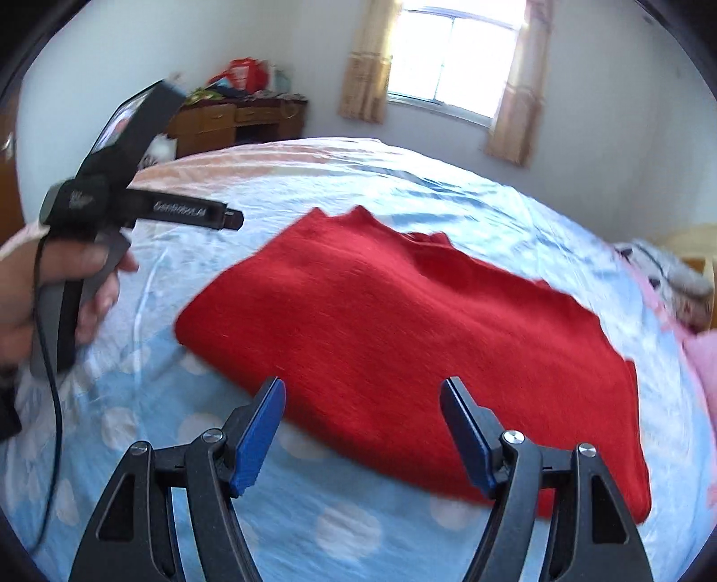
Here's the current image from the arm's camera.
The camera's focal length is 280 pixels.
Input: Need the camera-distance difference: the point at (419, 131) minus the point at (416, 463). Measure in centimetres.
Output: The point at (419, 131) sits 159.3 cm further back.
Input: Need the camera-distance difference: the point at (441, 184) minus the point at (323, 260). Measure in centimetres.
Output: The point at (441, 184) sits 42.9 cm further back.
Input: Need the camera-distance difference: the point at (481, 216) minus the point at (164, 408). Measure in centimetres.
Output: The point at (481, 216) sits 37.7 cm further back.
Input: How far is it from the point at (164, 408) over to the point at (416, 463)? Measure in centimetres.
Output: Close to 13.7 cm.
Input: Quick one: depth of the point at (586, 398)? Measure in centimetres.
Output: That's 15.3 cm.
